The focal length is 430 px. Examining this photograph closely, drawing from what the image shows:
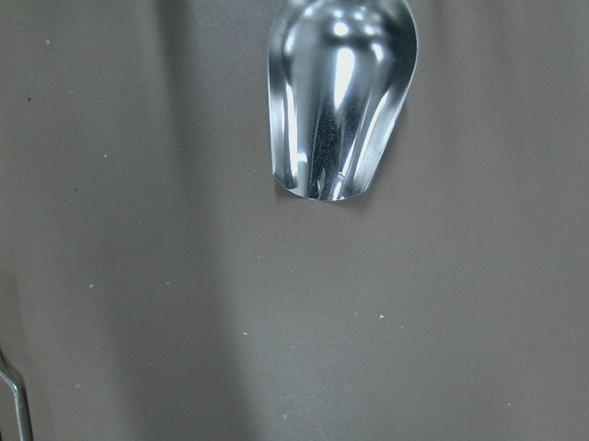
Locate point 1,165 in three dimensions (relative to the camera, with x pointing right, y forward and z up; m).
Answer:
(-0.211, 0.304, 0.038)

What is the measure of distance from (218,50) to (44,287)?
0.212 meters

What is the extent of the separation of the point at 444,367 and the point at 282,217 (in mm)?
164

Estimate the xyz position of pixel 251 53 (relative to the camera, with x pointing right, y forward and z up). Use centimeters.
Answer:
(-3.2, 30.7, 12.0)

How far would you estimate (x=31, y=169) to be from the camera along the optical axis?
0.999 ft

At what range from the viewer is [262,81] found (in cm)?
30.8

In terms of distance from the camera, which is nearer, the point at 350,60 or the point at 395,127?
the point at 350,60

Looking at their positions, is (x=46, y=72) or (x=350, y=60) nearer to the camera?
(x=350, y=60)

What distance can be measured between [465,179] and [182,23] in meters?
0.234

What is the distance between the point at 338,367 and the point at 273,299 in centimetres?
6.9

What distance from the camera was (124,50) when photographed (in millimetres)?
304

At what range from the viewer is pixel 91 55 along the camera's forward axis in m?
0.304

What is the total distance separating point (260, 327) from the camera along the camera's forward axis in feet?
1.023

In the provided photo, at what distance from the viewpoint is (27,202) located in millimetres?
305

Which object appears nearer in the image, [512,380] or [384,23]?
[384,23]

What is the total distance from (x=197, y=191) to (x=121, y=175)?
5.5 centimetres

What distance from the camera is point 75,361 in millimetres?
309

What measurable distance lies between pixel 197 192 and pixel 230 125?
5.4cm

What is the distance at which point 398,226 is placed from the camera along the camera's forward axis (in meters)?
0.312

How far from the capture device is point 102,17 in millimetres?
304

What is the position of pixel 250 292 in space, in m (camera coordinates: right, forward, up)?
(-0.033, 0.311, -0.054)
